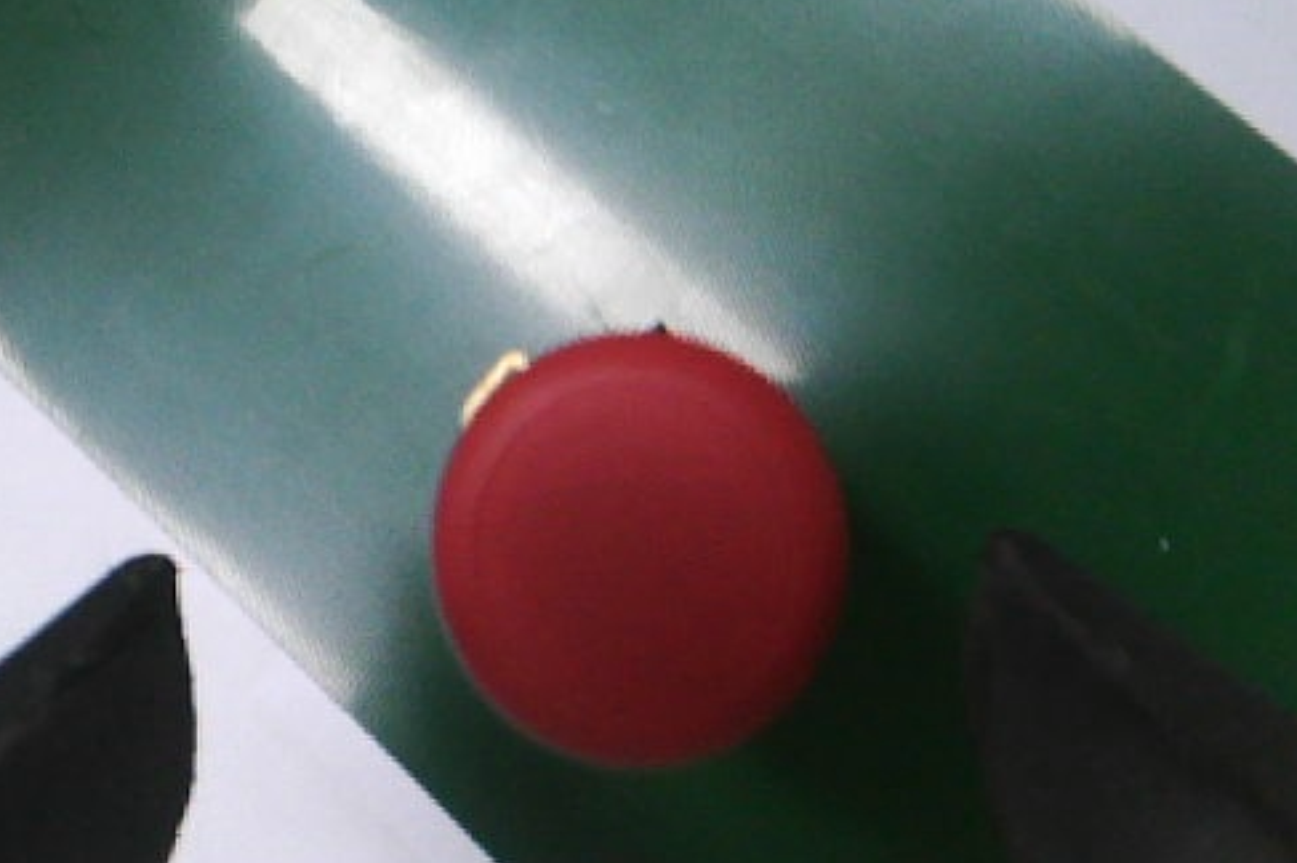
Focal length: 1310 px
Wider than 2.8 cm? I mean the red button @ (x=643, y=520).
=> yep
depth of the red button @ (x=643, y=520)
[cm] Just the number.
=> 13.1
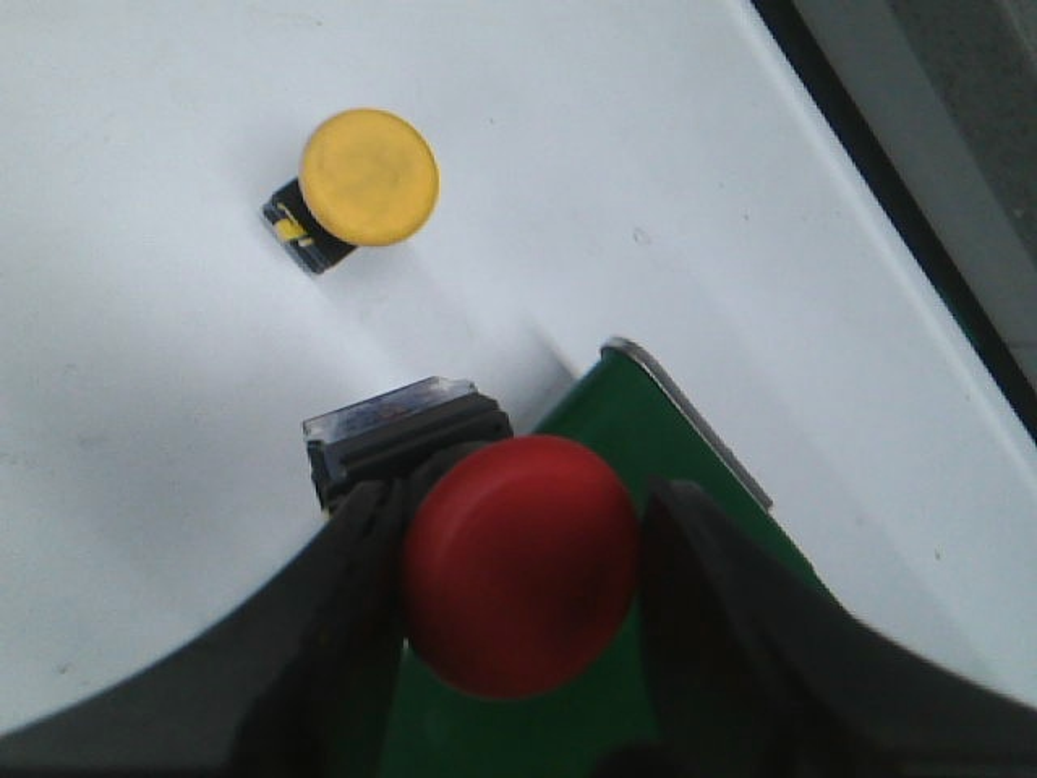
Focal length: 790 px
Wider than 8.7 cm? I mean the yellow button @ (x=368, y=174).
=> nope
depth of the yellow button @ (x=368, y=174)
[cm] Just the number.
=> 21.7
